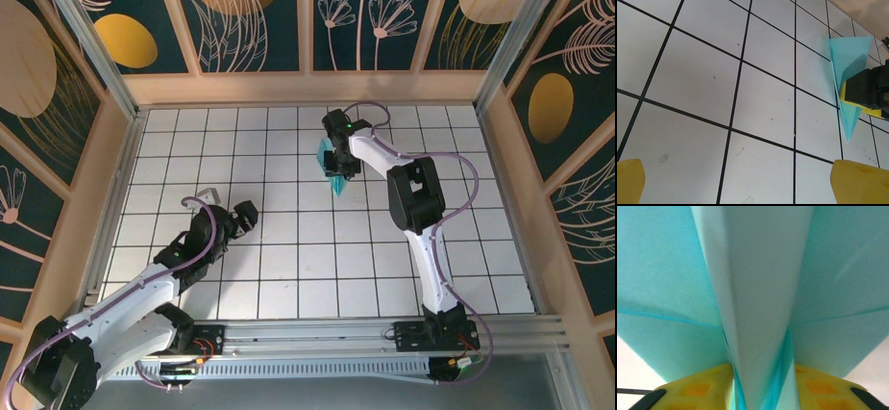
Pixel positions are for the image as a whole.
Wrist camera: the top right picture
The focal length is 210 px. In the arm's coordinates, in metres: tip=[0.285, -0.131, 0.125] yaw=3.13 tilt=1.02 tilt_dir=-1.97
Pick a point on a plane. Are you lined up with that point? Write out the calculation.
Plane: pixel (851, 54)
Spot straight below the gripper: (668, 181)
Error right in the image ≈ 0.295 m
Error up in the image ≈ 0.225 m
Image right, in the arm's axes = (cos(yaw), sin(yaw)) = (cos(3.13), sin(3.13)) = (-1.000, 0.012)
Image up, in the arm's axes = (-sin(yaw), cos(yaw)) = (-0.012, -1.000)
Move = error right * image right + error up * image up = 0.295 * (-1.000, 0.012) + 0.225 * (-0.012, -1.000) = (-0.298, -0.221) m
Goal = tip + move = (0.285, -0.131) + (-0.298, -0.221) = (-0.013, -0.352) m
Distance to move = sqrt((-0.298)^2 + (-0.221)^2) = 0.371 m
Lined up (within 0.02 m)? 0.371 >= 0.02, so no
